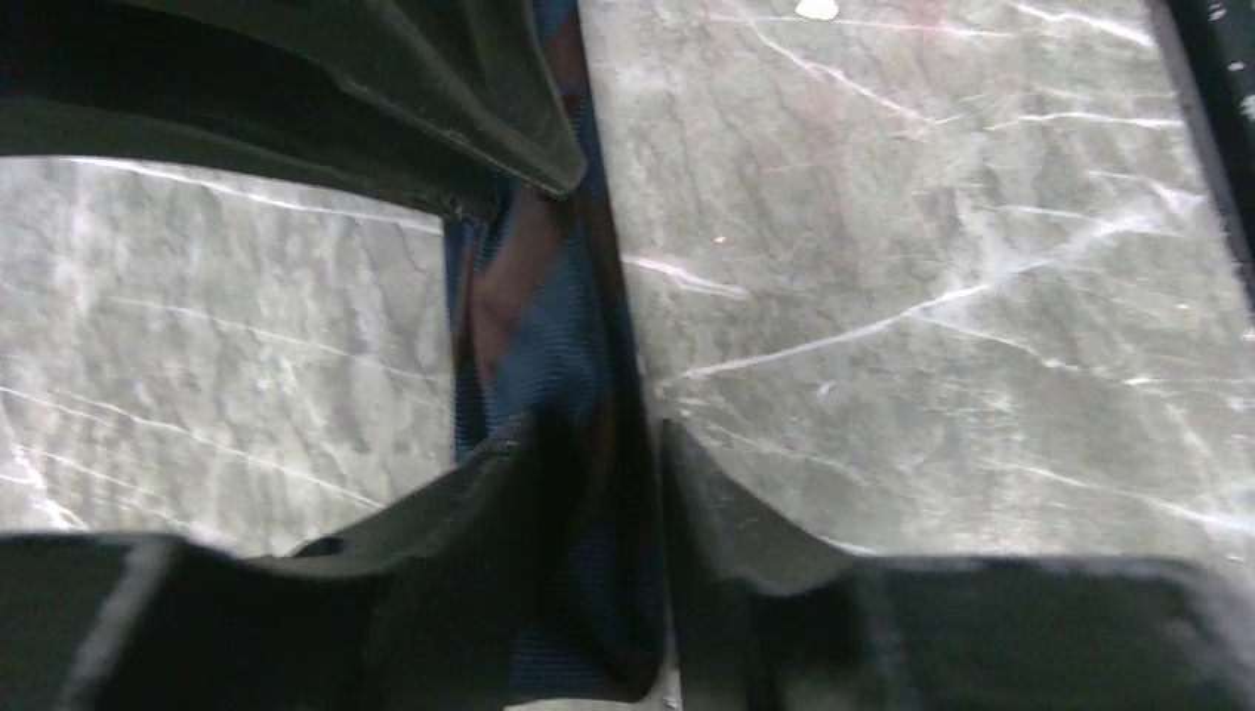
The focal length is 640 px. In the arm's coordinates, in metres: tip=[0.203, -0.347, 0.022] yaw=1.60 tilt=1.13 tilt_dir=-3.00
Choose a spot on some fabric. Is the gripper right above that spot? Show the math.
Fabric: at (537, 299)
Where the gripper would land: (599, 434)
Gap right in the picture ≈ -0.015 m
Gap up in the picture ≈ 0.032 m
Picture right, in the arm's axes = (cos(yaw), sin(yaw)) = (cos(1.60), sin(1.60)) = (-0.029, 1.000)
Picture up, in the arm's axes = (-sin(yaw), cos(yaw)) = (-1.000, -0.029)
Move = gap right × picture right + gap up × picture up = -0.015 × (-0.029, 1.000) + 0.032 × (-1.000, -0.029) = (-0.032, -0.016) m
Goal = tip + move = (0.203, -0.347) + (-0.032, -0.016) = (0.171, -0.363) m
Length of the move = √((-0.032)² + (-0.016)²) = 0.036 m
Lined up (within 0.02 m)? 0.036 ≥ 0.02, so no
